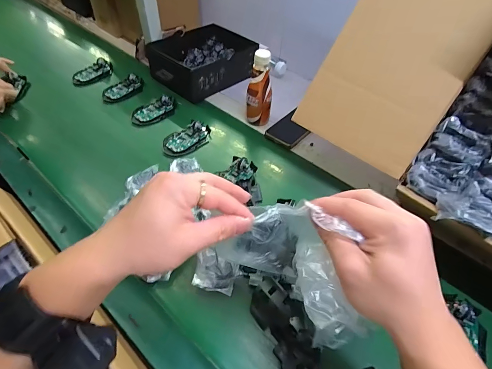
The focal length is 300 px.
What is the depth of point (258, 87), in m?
0.64
